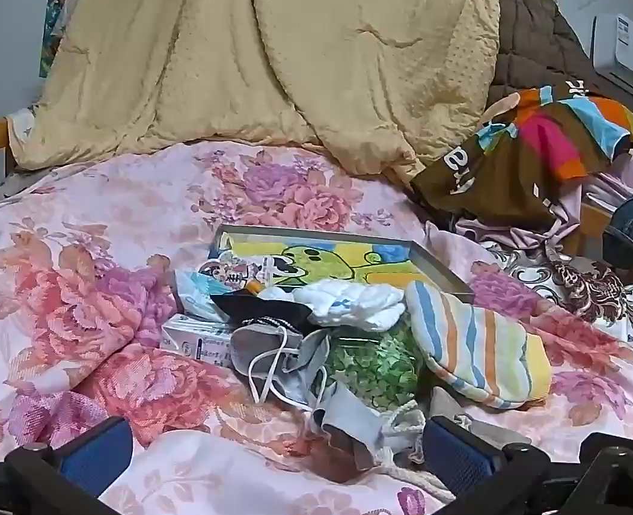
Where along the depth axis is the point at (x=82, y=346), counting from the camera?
308 millimeters

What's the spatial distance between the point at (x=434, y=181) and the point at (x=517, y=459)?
873 millimeters

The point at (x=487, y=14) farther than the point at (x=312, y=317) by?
538 millimeters

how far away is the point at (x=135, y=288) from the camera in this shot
438 millimeters

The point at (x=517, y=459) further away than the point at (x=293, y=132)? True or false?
false

